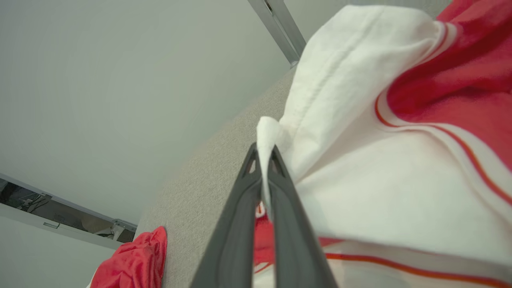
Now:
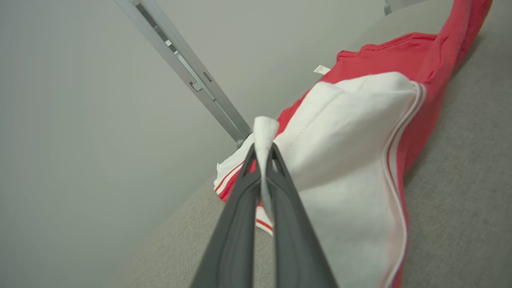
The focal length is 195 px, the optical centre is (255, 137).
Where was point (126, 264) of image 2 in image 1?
[181, 167]
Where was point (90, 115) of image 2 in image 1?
[140, 24]
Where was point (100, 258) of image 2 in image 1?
[163, 162]
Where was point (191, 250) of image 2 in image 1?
[238, 160]
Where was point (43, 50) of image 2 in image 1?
out of view
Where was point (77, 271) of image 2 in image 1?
[147, 170]
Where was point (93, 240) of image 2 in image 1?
[157, 147]
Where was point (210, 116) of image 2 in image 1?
[264, 28]
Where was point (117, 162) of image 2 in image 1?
[171, 76]
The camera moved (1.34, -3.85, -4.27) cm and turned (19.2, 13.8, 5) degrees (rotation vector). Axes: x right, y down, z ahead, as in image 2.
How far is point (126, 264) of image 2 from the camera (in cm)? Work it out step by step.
Same point in image 1: (181, 167)
Lens distortion: too large to triangulate
Depth by eye ≈ 35.7 cm
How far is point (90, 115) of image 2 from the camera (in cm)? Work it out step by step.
Same point in image 1: (140, 24)
Lens distortion: too large to triangulate
Depth by eye ≈ 52.2 cm
